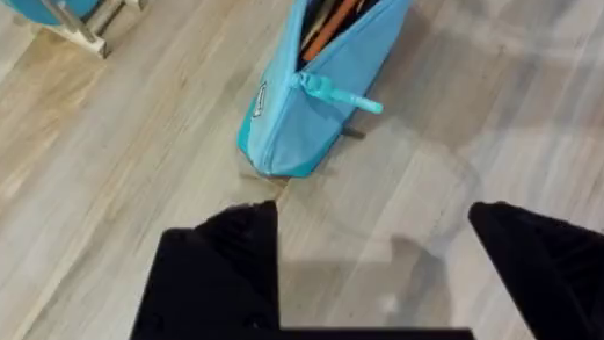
What is the distance between the camera and the point at (317, 178)?
[A] 7.4 in
[B] 15.9 in
B
Looking at this photo, what's the depth of the point at (267, 9)?
[A] 17.9 in
[B] 27.5 in
A
Taking depth into account, what's the distance between the point at (317, 178) and the point at (9, 182)?
[A] 25.7 in
[B] 55.5 in
[C] 119.8 in
[D] 11.9 in
D
the depth at the point at (234, 19)?
[A] 9.6 in
[B] 17.8 in
B
